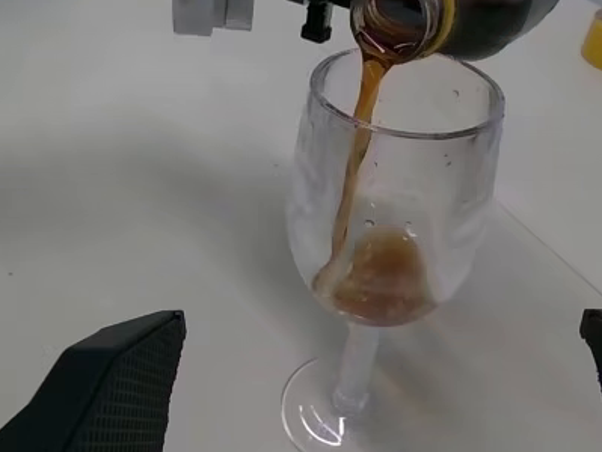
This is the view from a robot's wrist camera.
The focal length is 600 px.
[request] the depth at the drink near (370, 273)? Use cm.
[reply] 19.9 cm.
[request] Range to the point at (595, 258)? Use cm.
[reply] 38.1 cm.
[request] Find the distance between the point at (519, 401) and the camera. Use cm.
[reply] 29.5 cm.
